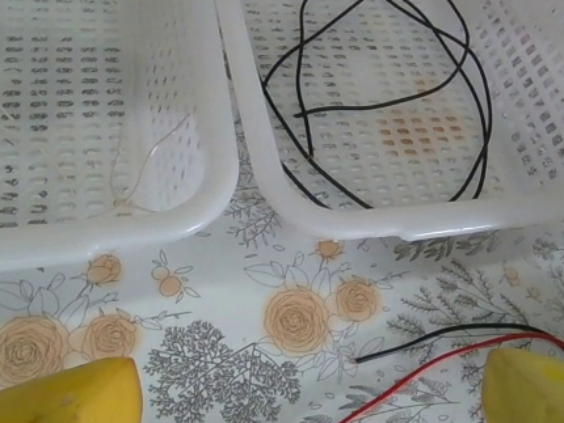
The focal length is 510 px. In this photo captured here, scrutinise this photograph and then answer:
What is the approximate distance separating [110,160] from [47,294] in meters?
0.09

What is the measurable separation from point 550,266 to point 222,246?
23.8cm

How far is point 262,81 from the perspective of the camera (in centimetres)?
38.0

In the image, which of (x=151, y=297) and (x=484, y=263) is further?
(x=484, y=263)

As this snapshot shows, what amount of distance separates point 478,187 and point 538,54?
4.43 inches

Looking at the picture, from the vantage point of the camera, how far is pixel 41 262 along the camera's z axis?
19.3 cm

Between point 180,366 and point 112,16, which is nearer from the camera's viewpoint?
point 180,366

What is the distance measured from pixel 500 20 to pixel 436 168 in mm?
141

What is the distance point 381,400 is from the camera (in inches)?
11.77

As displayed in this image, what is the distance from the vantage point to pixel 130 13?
0.38 meters

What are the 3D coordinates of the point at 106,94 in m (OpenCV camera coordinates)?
(-0.118, -0.079, 0.346)

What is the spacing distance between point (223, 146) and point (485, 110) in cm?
27.2

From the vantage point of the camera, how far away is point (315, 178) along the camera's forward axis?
0.35 metres

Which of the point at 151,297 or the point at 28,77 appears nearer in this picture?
the point at 151,297

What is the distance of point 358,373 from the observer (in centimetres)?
30.3

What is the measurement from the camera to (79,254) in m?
0.20

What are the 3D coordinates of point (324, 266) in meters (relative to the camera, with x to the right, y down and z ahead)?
(0.028, 0.035, 0.330)

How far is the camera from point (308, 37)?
41.1 cm

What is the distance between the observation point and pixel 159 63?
317 millimetres

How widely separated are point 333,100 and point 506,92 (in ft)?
0.46

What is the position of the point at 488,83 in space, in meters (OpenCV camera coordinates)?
(0.172, -0.107, 0.413)

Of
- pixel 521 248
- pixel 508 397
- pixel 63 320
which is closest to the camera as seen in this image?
pixel 508 397

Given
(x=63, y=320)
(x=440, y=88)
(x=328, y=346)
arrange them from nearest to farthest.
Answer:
1. (x=63, y=320)
2. (x=328, y=346)
3. (x=440, y=88)
